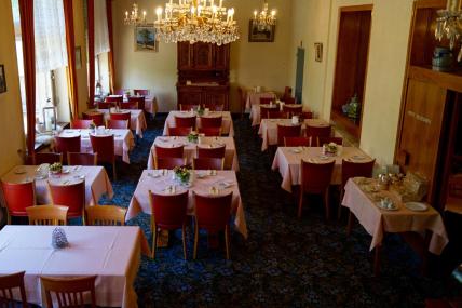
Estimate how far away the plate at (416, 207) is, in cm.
573.0
